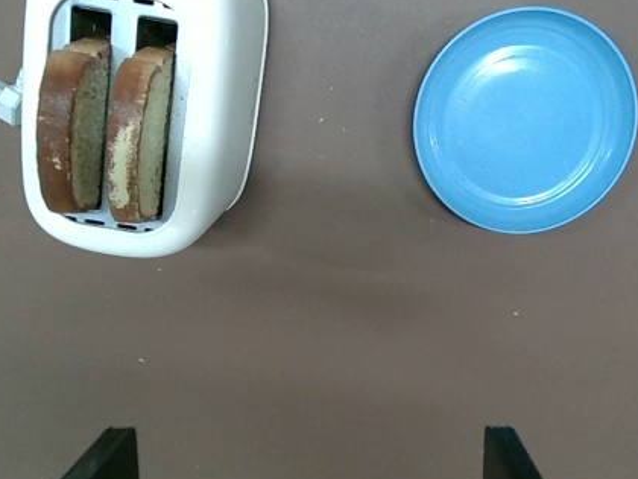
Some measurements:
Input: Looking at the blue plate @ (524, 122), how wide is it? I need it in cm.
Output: About 19.7 cm.
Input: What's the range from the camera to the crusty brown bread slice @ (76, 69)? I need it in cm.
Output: Around 33.1 cm.
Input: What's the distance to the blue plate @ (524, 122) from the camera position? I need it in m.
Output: Its depth is about 0.531 m.
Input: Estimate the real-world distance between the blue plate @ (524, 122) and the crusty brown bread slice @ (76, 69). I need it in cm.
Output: Roughly 37.1 cm.
